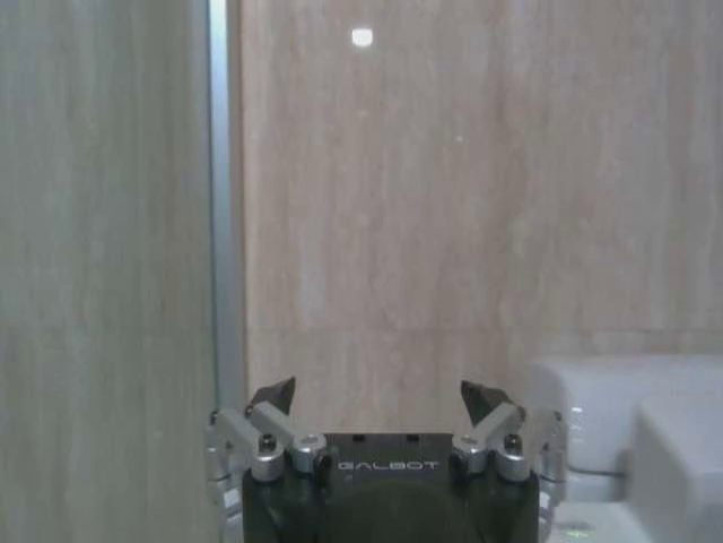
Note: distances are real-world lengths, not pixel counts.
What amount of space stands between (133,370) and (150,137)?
24.8 cm

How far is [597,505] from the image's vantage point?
1.041ft

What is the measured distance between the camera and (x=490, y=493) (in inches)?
4.54

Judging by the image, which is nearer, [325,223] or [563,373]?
[563,373]

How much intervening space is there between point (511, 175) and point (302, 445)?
1.581 ft

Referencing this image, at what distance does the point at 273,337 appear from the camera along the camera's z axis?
527 millimetres

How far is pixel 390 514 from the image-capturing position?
107 millimetres

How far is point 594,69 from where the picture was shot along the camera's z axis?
51.6 cm

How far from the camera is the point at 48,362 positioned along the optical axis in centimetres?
51.3

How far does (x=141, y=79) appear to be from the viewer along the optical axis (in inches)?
19.86

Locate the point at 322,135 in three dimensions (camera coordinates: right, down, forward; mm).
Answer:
(-60, -156, 525)

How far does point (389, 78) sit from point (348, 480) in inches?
19.04

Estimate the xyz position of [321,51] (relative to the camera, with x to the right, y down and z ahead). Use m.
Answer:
(-0.062, -0.247, 0.524)

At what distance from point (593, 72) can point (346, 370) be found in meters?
0.476

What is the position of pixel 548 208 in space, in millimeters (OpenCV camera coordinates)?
(262, -77, 517)

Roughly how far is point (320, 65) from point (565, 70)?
351 mm

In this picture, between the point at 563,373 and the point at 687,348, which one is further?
the point at 687,348

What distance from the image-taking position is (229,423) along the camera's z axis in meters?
0.136

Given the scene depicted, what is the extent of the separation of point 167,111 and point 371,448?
517mm

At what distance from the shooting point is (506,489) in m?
0.117
